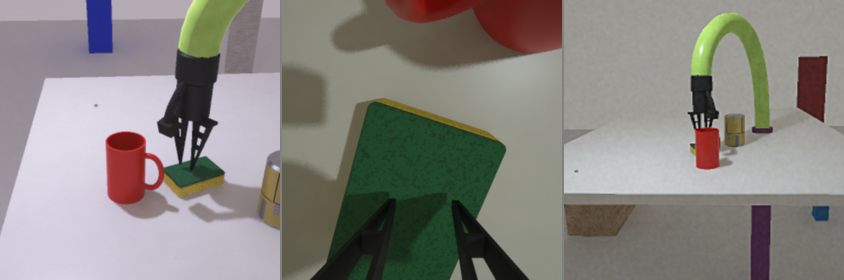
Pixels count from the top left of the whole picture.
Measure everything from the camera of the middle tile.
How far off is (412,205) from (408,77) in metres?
0.065

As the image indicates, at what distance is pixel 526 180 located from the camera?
13.7cm

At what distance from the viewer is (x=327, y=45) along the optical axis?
0.388 feet

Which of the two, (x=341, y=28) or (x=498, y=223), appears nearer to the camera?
(x=341, y=28)

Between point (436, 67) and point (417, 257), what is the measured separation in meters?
0.098

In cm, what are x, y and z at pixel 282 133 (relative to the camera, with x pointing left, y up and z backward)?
(7.8, 0.4, -13.0)

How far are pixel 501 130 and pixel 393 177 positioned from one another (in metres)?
0.065

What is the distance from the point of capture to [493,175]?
10.6 cm

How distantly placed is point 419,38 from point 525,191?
0.343 ft

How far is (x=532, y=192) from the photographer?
13.9 cm

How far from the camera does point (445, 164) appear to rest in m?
0.105

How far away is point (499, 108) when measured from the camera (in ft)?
0.413

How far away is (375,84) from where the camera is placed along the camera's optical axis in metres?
0.123

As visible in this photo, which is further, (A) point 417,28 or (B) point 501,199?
(B) point 501,199

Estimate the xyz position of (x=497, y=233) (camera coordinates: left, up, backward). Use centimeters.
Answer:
(-4.8, -5.9, -14.6)

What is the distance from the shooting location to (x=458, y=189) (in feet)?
0.354
